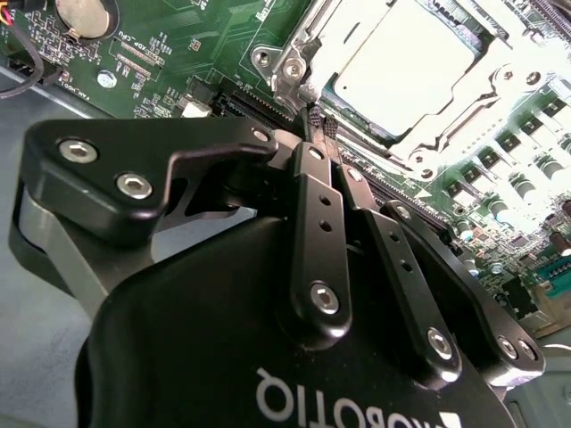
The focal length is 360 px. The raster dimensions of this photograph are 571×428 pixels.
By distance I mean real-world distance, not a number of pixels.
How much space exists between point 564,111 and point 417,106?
0.059 metres

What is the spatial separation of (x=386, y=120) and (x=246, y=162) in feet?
0.227

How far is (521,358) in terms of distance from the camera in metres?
0.091

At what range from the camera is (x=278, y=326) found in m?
0.069

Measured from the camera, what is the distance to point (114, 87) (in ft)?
0.513

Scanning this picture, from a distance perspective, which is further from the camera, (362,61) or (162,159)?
(362,61)

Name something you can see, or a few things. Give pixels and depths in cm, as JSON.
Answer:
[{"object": "green board", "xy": [178, 53], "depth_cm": 14.5}, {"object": "cpu cover", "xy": [464, 102], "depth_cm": 14.4}]

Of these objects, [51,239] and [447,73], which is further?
[447,73]

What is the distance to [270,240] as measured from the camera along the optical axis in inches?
3.51

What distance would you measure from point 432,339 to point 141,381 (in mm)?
58

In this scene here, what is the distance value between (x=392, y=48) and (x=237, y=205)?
0.082 m

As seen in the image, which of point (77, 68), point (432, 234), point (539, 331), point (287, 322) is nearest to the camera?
point (287, 322)

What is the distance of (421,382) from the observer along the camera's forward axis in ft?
0.239

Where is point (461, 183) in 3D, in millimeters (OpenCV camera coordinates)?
(88, -14, 173)

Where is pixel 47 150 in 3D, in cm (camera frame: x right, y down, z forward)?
(-4.7, -1.3, 7.0)

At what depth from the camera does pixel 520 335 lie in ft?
0.323

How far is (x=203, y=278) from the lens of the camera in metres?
0.071

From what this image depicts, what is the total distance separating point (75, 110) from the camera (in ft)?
0.517
